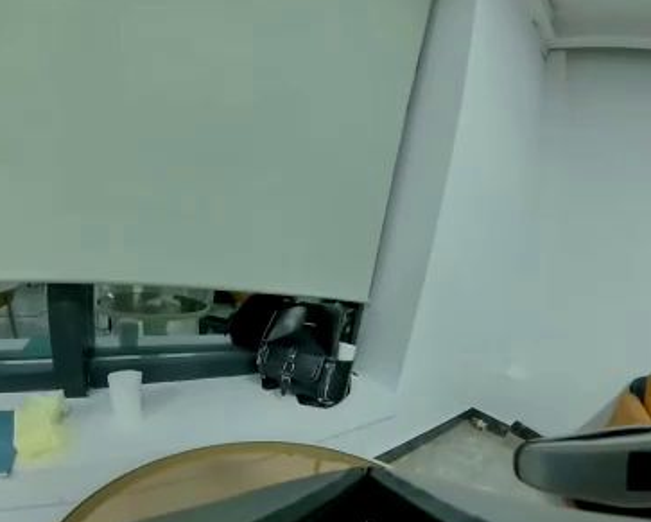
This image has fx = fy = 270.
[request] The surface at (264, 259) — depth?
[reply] about 0.728 m
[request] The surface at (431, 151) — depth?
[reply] about 0.905 m
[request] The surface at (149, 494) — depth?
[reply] about 0.275 m
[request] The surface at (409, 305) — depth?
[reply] about 0.864 m
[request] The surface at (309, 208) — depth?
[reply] about 0.794 m
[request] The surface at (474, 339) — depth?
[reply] about 1.167 m
